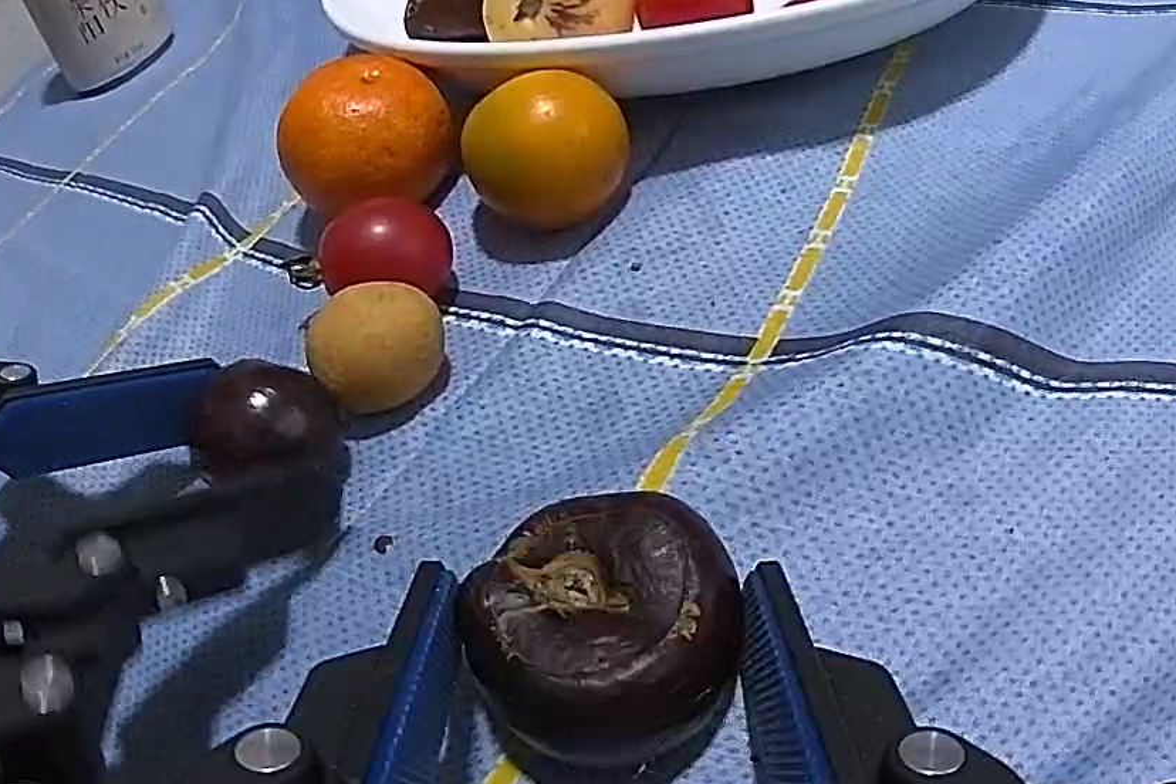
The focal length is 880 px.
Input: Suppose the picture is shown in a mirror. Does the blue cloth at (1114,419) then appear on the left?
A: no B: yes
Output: B
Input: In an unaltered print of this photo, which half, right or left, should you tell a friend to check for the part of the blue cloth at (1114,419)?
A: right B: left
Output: A
